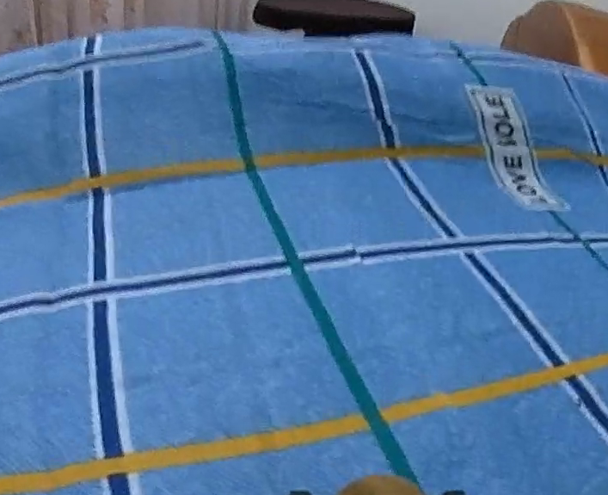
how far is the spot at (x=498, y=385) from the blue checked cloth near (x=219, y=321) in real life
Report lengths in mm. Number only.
97
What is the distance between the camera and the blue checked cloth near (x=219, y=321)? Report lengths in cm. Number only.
17.9
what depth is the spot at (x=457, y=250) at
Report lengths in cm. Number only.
22.5
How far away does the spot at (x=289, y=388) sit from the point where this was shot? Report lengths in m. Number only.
0.157
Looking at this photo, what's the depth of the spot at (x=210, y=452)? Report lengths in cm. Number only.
13.6
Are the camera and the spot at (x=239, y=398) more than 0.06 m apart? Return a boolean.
True
